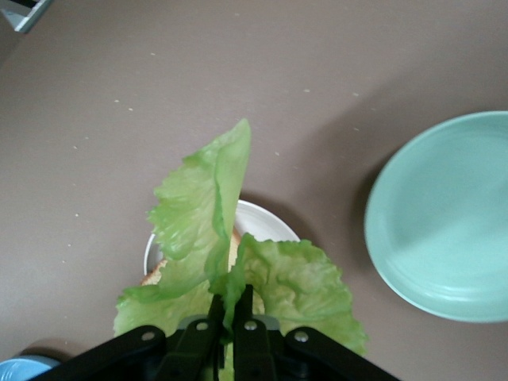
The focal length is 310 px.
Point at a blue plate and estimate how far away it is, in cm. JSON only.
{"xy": [436, 216], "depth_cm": 29.8}
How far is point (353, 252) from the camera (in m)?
0.330
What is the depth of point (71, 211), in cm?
39.8
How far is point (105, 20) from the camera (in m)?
0.328
